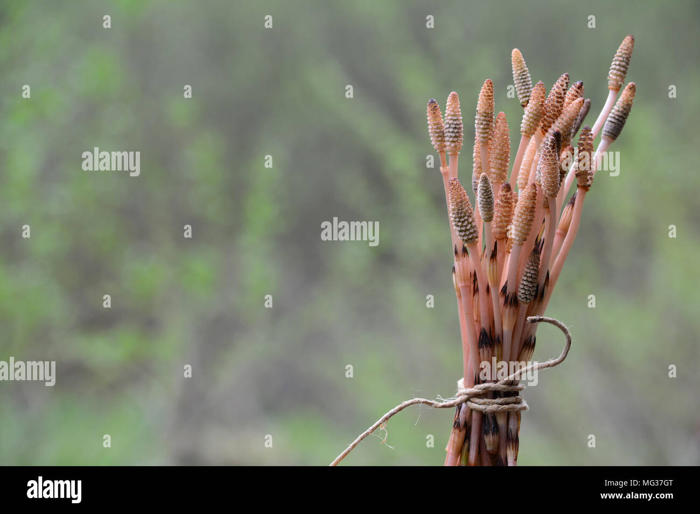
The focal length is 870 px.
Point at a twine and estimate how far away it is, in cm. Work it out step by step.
Location: (477, 392)
Edge pixels: (330, 463), (569, 348)
Size in the image = sqrt((569 - 330)**2 + (463 - 348)**2) = 265 px
Physical size ~ 11.9 cm
Depth = focal length * physical size / size in the image = 870 * 11.9 / 265 = 39.1 cm
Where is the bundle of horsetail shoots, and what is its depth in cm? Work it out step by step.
Location: (518, 225)
Edge pixels: (466, 462), (564, 74)
Size in the image = sqrt((564 - 466)**2 + (462 - 74)**2) = 400 px
Physical size ~ 18.1 cm
Depth = focal length * physical size / size in the image = 870 * 18.1 / 400 = 39.4 cm
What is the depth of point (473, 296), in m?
0.40
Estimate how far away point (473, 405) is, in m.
0.39
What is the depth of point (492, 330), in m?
0.40
